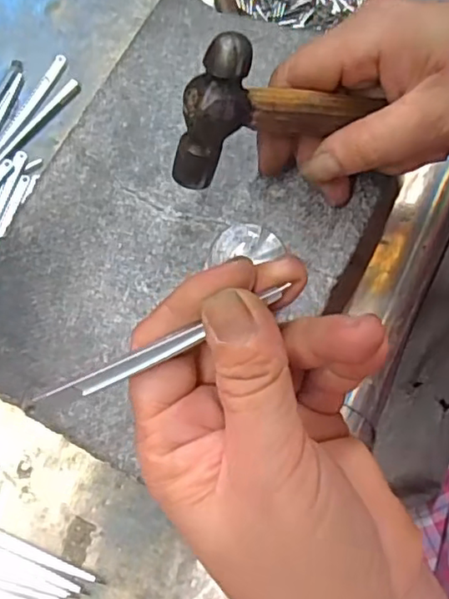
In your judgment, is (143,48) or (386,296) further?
(386,296)

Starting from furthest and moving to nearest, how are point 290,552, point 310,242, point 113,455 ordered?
point 310,242 > point 113,455 > point 290,552

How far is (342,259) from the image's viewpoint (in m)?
0.290

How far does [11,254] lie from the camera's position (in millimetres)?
274

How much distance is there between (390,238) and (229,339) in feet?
0.672

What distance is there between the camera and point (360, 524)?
6.80 inches

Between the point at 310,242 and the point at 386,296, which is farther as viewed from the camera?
the point at 386,296

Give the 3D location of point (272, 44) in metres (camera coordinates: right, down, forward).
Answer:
(0.024, -0.135, 0.311)

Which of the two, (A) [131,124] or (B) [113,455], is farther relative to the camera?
(A) [131,124]

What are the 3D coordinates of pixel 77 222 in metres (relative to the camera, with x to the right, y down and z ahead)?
(-0.073, -0.038, 0.281)

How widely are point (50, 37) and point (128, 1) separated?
58 millimetres

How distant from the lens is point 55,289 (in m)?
0.273

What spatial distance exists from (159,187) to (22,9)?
0.187m

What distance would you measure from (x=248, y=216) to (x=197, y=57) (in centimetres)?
9.1

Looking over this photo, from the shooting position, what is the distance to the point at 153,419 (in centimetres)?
18.8

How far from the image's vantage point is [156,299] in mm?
276

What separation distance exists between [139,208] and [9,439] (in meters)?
0.144

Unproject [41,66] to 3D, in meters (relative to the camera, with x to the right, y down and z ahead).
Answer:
(-0.117, -0.148, 0.358)

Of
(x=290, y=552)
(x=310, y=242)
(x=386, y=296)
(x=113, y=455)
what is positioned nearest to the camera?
(x=290, y=552)

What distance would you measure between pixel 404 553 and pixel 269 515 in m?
0.052

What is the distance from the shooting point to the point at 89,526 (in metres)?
0.305

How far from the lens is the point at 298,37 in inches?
12.33

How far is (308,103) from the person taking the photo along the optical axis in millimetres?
249
